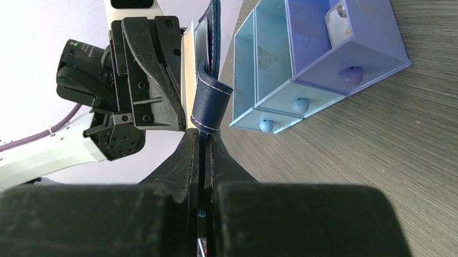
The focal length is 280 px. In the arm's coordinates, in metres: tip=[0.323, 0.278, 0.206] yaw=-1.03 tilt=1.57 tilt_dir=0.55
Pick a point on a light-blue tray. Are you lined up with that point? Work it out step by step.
Light-blue tray: at (355, 51)
Going straight down, the gripper lands at: (442, 189)
Error right in the picture: about 0.022 m (measured parallel to the ground, though from here the point appears left of the landing spot)
Error up in the picture: about 0.102 m
Picture right, in the arm's axes = (cos(yaw), sin(yaw)) = (cos(-1.03), sin(-1.03)) = (0.515, -0.857)
Picture up, in the arm's axes = (-sin(yaw), cos(yaw)) = (0.857, 0.515)
Move = error right * picture right + error up * picture up = 0.022 * (0.515, -0.857) + 0.102 * (0.857, 0.515) = (0.099, 0.034) m
Goal = tip + move = (0.323, 0.278) + (0.099, 0.034) = (0.422, 0.312) m
Length of the move = sqrt(0.099^2 + 0.034^2) = 0.105 m
Lined up (within 0.02 m)? 0.105 >= 0.02, so no
